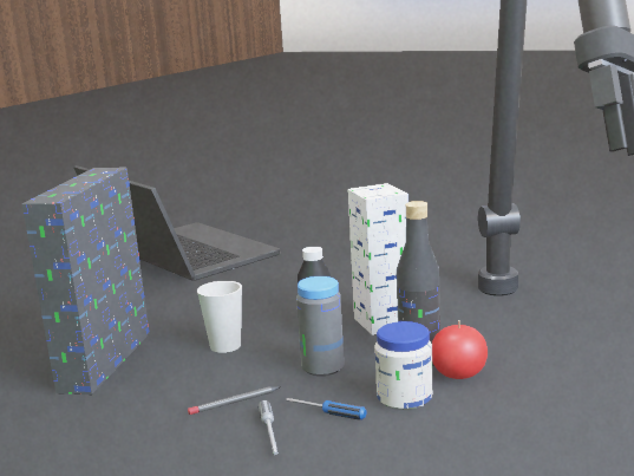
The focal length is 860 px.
Operator: For my depth test, please say which of the jar at (404, 365) and the laptop at (195, 238) is the farther object.
Robot: the laptop
Operator: The pen at (231, 399) is how far from the camera? Give it in m.
Robot: roughly 1.13 meters
Operator: What's the z-distance of the surface at (338, 249) from the camera? Give it in m.
Robot: roughly 1.74 meters
Operator: what is distance between the pen at (231, 399) and the screwdriver at (338, 409)
Give it in m.
Robot: roughly 0.15 meters
Operator: How far off is the screwdriver at (338, 409) from whoever took this picture? Give it in m.
Robot: roughly 1.07 meters
Operator: Estimate the distance between the camera and the surface at (512, 397). Give it in m.
Robot: roughly 1.10 meters
Operator: Depth of the surface at (109, 318) from the viewer? Give it in m.
Robot: roughly 1.24 meters
Operator: Camera-to-surface at (373, 314) range? Give it in m.
Robot: roughly 1.31 meters
